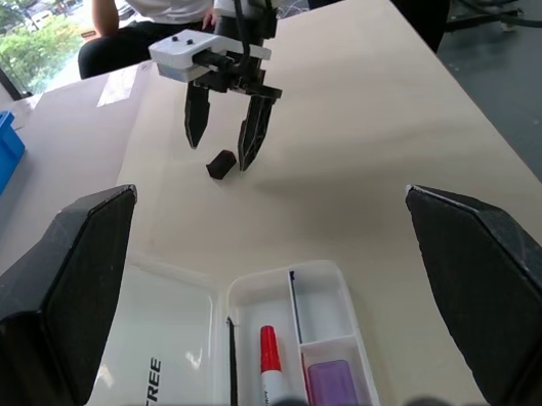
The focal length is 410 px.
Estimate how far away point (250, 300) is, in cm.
30.0
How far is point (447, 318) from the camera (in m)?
0.084
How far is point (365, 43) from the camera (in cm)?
53.7
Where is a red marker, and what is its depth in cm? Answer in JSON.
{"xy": [274, 382], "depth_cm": 24.7}
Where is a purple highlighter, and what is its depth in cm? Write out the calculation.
Pixel: (331, 377)
Endpoints: (310, 390), (353, 382)
Apparent size = sqrt((353 - 310)^2 + (390 - 382)^2) = 44 px
Real size: about 2.5 cm
Distance = focal length * real size / apparent size = 410 * 2.5 / 44 = 23.3 cm
